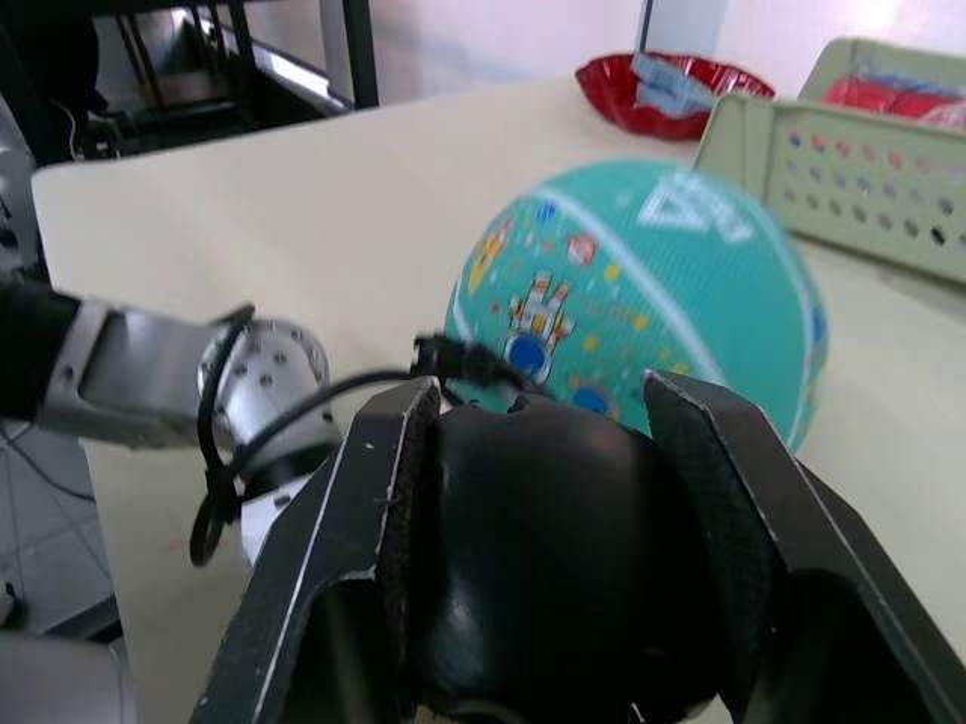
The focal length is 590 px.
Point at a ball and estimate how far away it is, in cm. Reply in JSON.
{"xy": [625, 270], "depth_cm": 21.7}
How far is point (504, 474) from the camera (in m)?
0.07
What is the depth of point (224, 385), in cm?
25.4
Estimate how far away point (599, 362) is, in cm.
21.7
